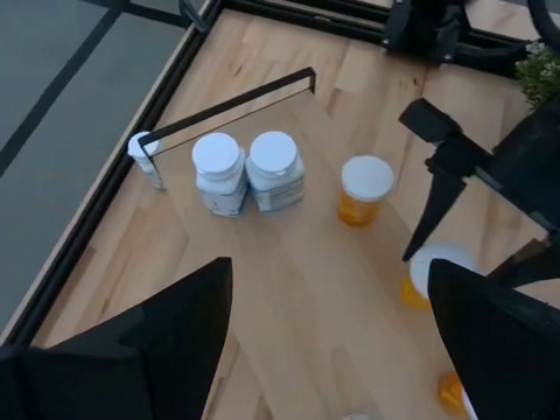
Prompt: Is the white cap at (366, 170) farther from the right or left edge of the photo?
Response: left

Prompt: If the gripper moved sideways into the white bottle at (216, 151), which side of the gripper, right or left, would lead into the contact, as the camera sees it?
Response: left

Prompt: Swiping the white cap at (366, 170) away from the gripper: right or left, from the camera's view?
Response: right

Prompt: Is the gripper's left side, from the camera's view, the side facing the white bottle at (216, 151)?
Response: yes

